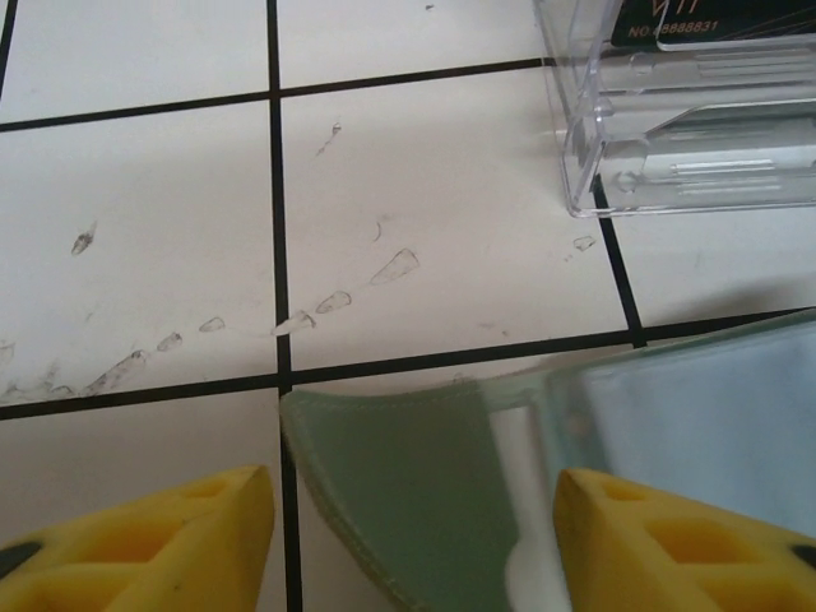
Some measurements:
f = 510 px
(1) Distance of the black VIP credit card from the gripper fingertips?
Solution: ~5.7 inches
